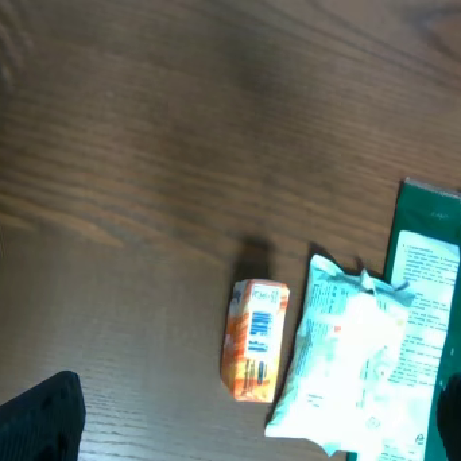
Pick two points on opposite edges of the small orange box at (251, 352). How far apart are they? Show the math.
Physical size ~ 7.3 cm
Endpoints: (245, 399), (261, 280)
Apparent size = sqrt((261 - 245)**2 + (399 - 280)**2) = 120 px
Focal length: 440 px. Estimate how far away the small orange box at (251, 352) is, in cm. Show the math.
Distance = focal length * physical size / apparent size = 440 * 7.3 / 120 = 26.8 cm
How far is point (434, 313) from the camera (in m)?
0.34
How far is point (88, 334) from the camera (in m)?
0.30
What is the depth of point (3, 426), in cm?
6.9
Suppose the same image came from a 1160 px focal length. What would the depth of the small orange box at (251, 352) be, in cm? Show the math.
Distance = focal length * physical size / apparent size = 1160 * 7.3 / 120 = 70.6 cm
